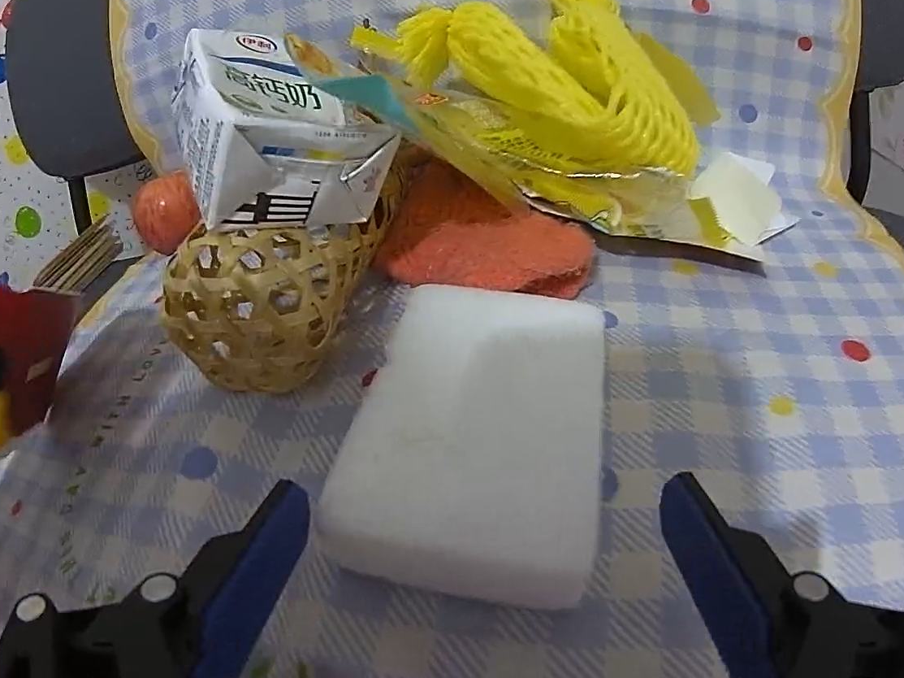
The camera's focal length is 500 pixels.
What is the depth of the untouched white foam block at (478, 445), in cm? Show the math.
True size ~ 6.8 cm
Endpoints: (347, 430), (602, 460)
Apparent size = sqrt((602 - 347)**2 + (460 - 430)**2) = 257 px
Distance = focal length * true size / apparent size = 500 * 6.8 / 257 = 13.2 cm
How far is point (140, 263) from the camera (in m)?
0.347
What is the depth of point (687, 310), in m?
0.212
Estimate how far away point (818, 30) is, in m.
0.234
